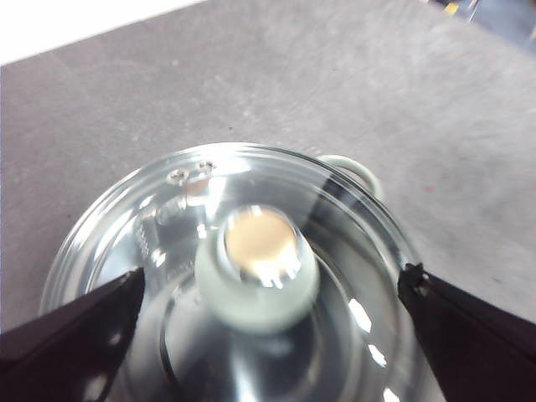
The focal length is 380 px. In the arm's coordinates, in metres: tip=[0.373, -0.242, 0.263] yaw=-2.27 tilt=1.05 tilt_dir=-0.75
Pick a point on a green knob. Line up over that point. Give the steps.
Green knob: at (255, 268)
Where the gripper would land: (251, 397)
Error right in the image ≈ -0.004 m
Error up in the image ≈ 0.036 m
Image right, in the arm's axes = (cos(yaw), sin(yaw)) = (cos(-2.27), sin(-2.27)) = (-0.644, -0.765)
Image up, in the arm's axes = (-sin(yaw), cos(yaw)) = (0.765, -0.644)
Move = error right × image right + error up × image up = -0.004 × (-0.644, -0.765) + 0.036 × (0.765, -0.644) = (0.030, -0.020) m
Goal = tip + move = (0.373, -0.242) + (0.030, -0.020) = (0.403, -0.262) m
Length of the move = √(0.030² + (-0.020)²) = 0.036 m
Lined up before the move (within 0.02 m)? 0.036 ≥ 0.02, so no
